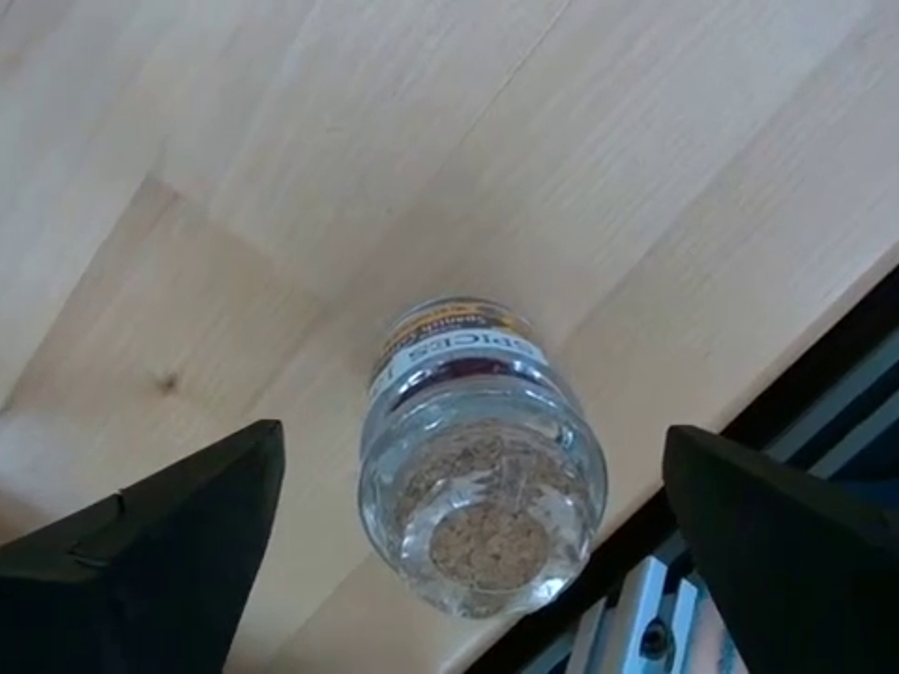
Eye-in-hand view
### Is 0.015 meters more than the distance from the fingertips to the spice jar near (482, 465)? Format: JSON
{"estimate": false}

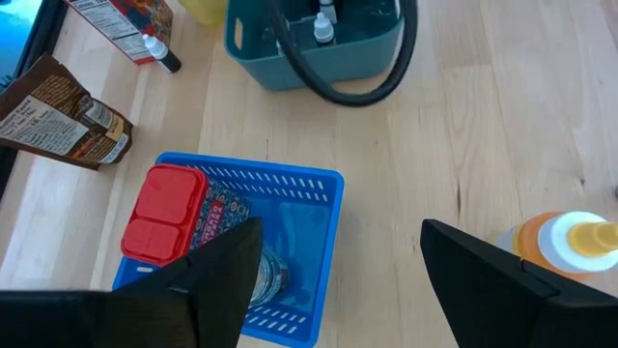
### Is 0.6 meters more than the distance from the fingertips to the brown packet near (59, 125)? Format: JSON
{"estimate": true}

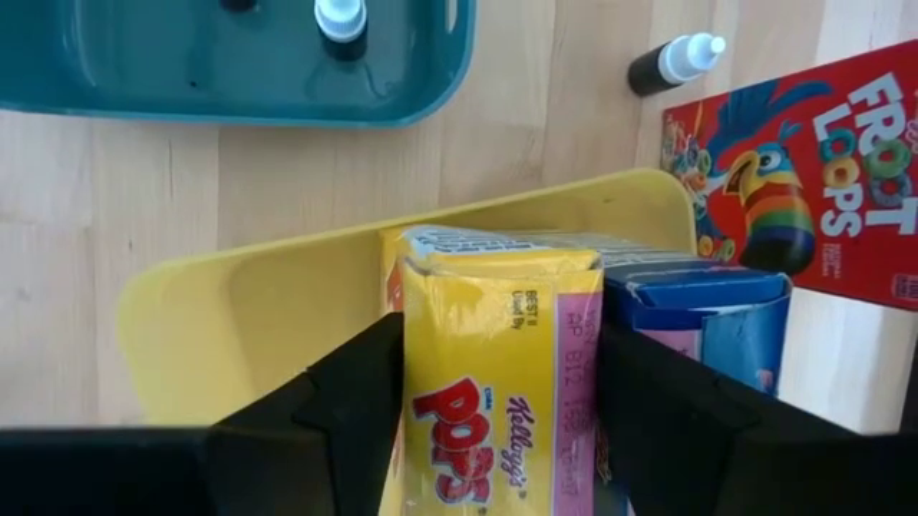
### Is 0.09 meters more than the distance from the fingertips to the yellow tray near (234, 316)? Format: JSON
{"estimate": false}

